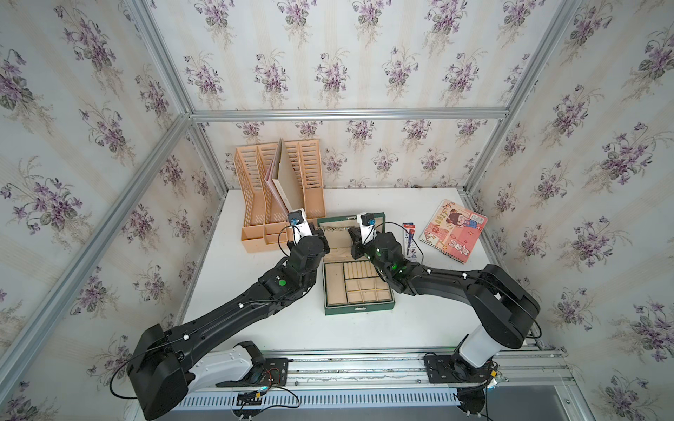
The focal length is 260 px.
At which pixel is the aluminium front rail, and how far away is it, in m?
(328, 369), 0.762 m
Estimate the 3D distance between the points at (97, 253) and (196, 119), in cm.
58.9
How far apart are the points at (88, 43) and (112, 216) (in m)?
0.403
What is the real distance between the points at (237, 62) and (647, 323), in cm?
130.6
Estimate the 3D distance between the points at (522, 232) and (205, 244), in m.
1.242
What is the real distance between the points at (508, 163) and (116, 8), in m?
1.347
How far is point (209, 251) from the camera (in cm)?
101.9
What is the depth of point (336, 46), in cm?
82.4
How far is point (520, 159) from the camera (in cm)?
95.8
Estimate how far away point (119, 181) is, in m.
0.699
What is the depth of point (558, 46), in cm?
78.1
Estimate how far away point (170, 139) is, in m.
0.826
